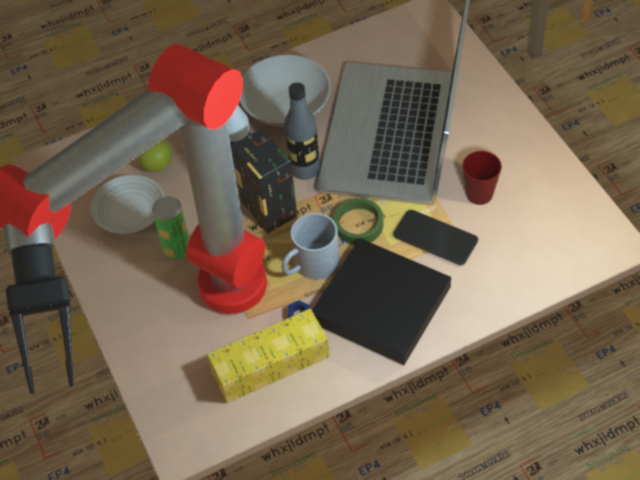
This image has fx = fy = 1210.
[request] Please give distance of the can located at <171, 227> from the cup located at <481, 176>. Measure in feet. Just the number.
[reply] 2.0
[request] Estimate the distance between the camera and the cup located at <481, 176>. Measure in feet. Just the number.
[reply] 7.6
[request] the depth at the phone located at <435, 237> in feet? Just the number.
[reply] 7.4
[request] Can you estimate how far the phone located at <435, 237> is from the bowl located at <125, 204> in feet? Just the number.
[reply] 2.0
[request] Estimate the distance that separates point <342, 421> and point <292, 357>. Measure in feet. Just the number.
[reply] 3.3
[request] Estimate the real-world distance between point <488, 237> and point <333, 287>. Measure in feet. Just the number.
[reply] 1.0
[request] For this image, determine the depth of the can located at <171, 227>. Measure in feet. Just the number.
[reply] 7.2
